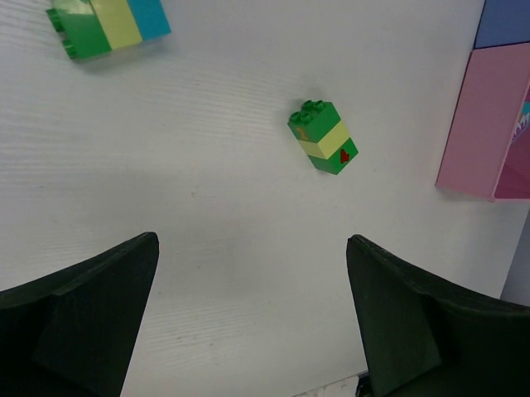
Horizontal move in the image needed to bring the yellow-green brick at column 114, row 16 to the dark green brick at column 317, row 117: right.
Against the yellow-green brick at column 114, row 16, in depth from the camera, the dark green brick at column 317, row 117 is farther.
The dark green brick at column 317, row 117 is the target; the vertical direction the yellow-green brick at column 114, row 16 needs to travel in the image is down.
